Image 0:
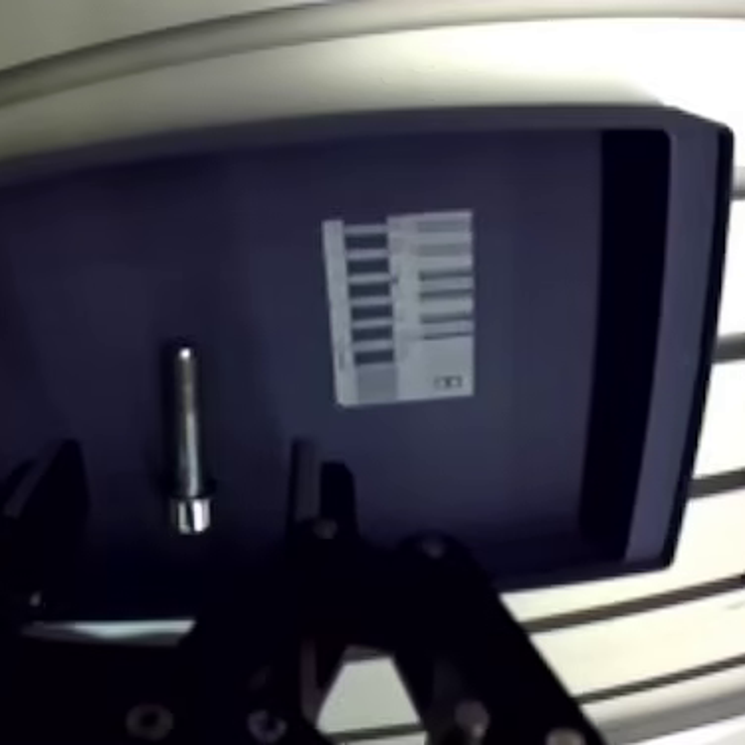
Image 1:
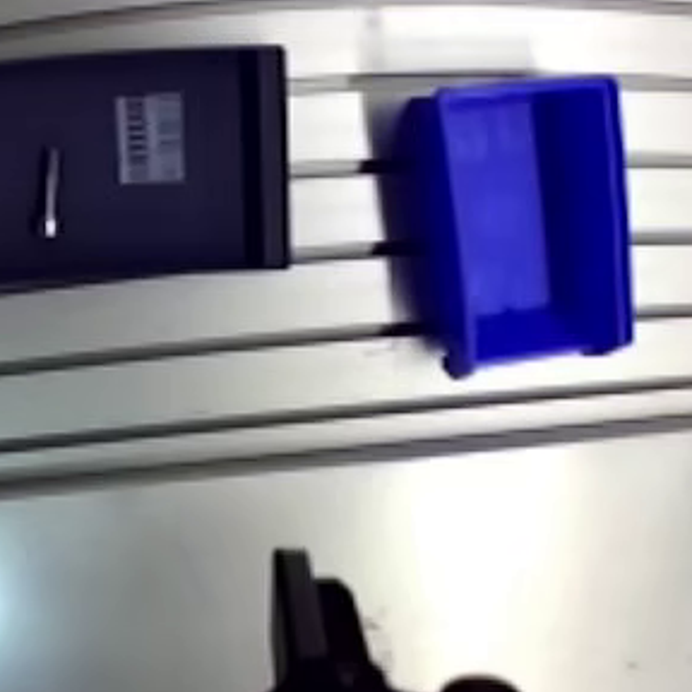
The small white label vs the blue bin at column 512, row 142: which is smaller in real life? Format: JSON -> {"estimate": "small white label"}
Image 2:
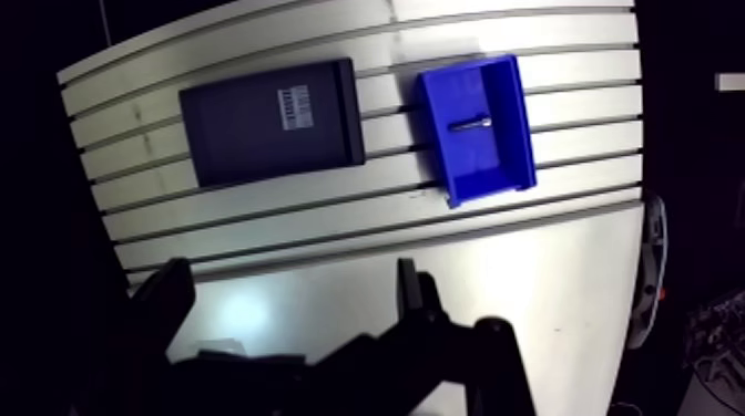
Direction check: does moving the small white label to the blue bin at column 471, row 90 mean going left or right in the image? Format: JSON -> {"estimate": "right"}
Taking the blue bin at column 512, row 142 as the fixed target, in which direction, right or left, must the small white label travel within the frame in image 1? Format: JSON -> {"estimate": "right"}
